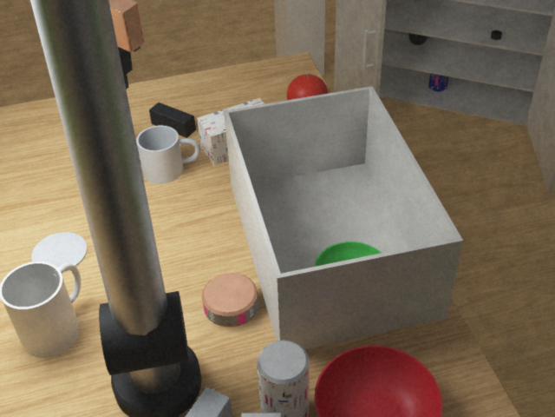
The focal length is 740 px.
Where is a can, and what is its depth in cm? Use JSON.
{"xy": [284, 379], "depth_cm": 91.4}
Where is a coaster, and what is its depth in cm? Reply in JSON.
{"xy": [61, 249], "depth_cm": 124.9}
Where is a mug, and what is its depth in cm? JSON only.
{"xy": [48, 318], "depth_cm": 104.4}
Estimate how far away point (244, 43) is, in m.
2.94
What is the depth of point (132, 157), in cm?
79.7
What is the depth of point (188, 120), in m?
1.44
